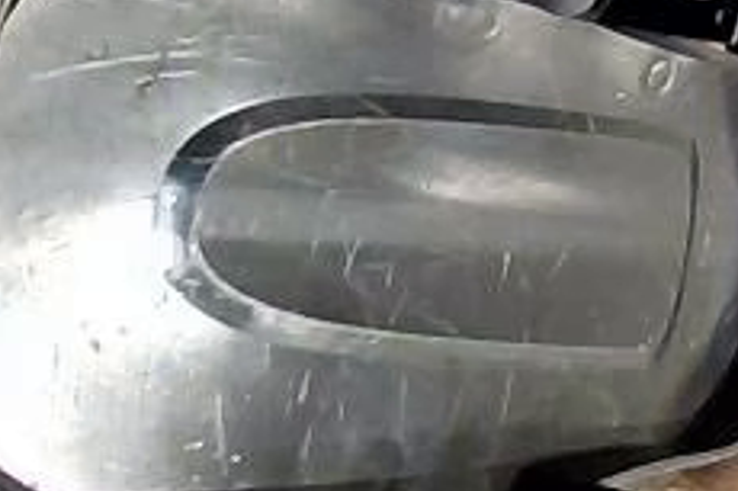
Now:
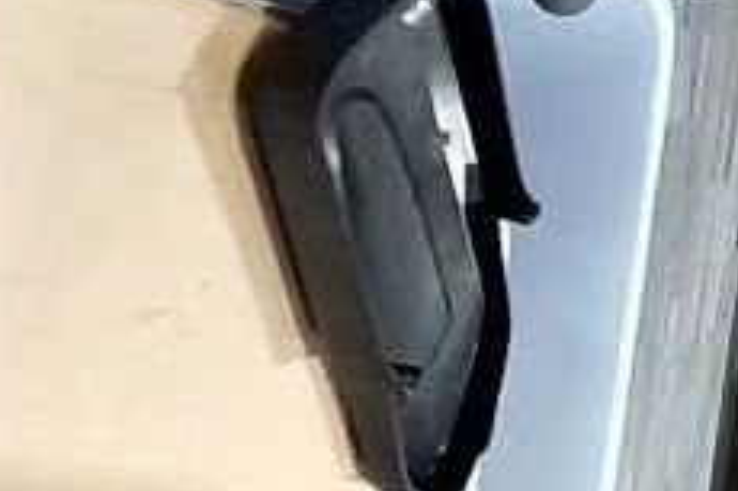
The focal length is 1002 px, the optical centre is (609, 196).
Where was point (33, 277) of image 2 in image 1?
out of view
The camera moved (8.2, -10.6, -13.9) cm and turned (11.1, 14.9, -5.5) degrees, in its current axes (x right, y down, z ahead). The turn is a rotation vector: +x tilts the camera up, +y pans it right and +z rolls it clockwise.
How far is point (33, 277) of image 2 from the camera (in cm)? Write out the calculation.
Same point in image 1: out of view, so can't triangulate
Estimated depth ≈ 31.9 cm
